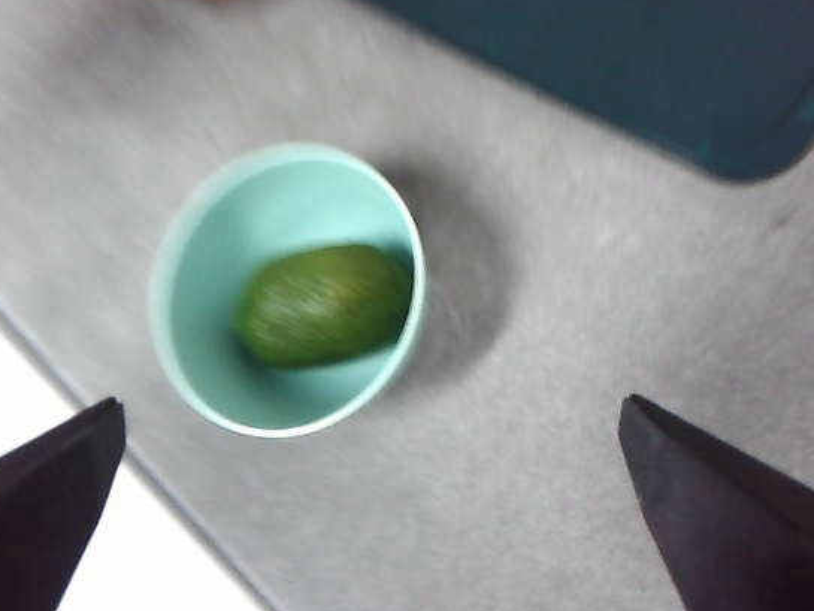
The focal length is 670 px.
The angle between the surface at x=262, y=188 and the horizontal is 69°.
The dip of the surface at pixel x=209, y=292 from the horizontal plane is 67°.
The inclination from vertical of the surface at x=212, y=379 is 19°.
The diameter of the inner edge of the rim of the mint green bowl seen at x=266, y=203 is 108 mm.
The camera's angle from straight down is 20°.
